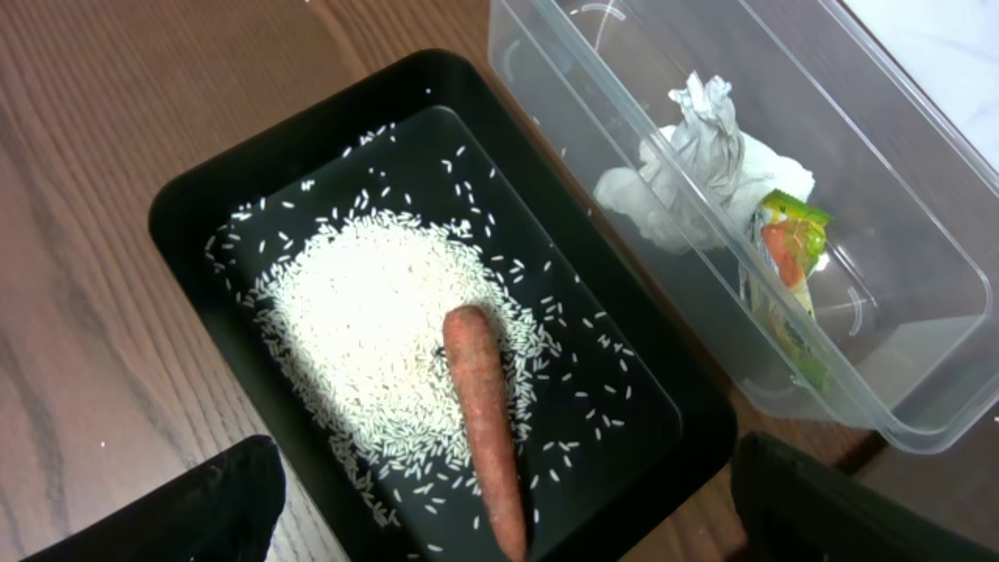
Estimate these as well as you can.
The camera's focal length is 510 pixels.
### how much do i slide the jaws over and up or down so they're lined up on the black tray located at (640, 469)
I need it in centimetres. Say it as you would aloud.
Right eight centimetres, then down fourteen centimetres

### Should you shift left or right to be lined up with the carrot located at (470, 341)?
Left

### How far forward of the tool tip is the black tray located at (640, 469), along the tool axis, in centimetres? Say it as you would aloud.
Thirteen centimetres

